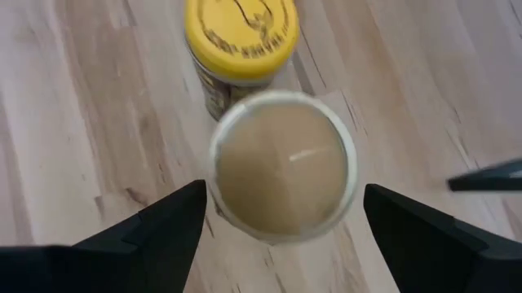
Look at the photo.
Lateral offset, tool tip to the yellow-lidded jar seen at (241, 32)? [millimeters] Roughly is fine.
Answer: 19 millimeters to the left
wrist camera: gripper needs up or down to point at the yellow-lidded jar seen at (241, 32)?
Answer: up
how much further forward from the gripper tips to the yellow-lidded jar seen at (241, 32)
[millimeters] Roughly is fine.
Answer: 20 millimeters
